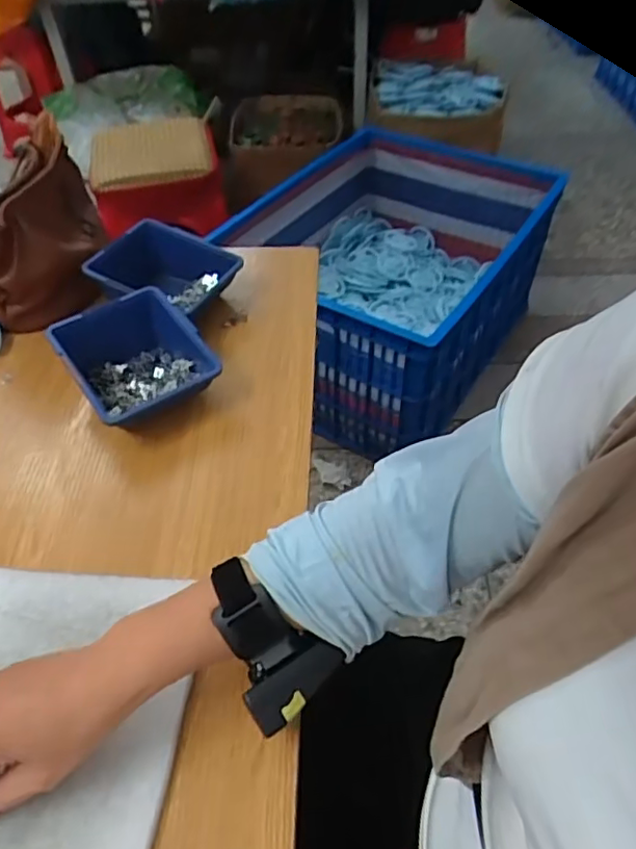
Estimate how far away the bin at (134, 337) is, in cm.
61.1
